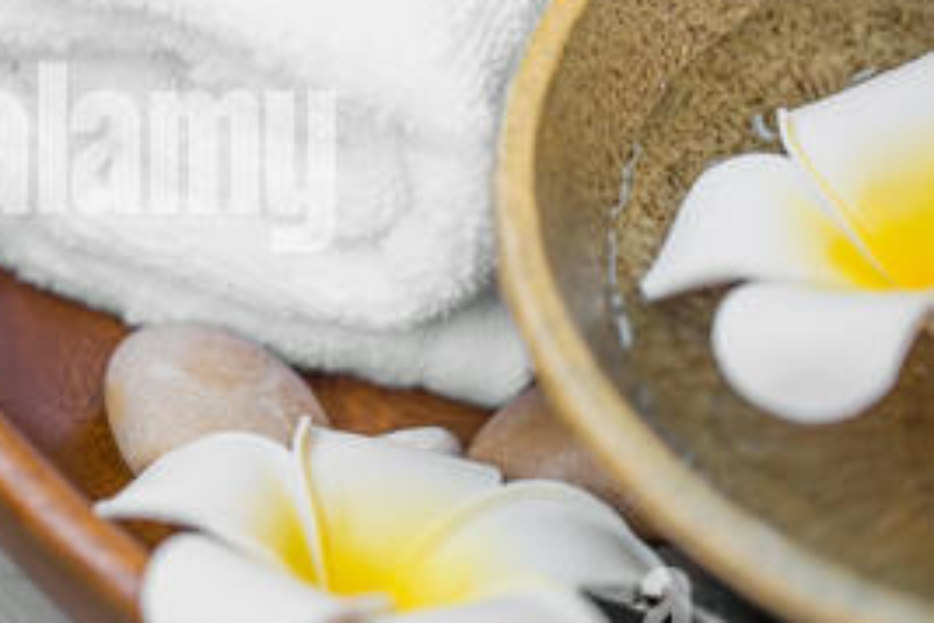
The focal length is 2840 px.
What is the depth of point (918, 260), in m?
0.355
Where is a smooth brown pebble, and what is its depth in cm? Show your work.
Position in the image: (197, 390)
Opposite edges: (106, 393), (313, 393)
Span in pixels = 313 - 106 = 207 px
Real span ≈ 2.8 cm
Distance from the camera = focal length * real span / span in pixels = 2840 * 2.8 / 207 = 38.4 cm
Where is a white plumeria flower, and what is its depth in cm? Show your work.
Position in the image: (372, 565)
Opposite edges: (99, 509), (638, 586)
Span in pixels = sqrt((638 - 99)^2 + (586 - 509)^2) = 544 px
Real span ≈ 6.6 cm
Distance from the camera = focal length * real span / span in pixels = 2840 * 6.6 / 544 = 34.5 cm
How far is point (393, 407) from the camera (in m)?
0.407
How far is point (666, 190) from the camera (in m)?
0.379
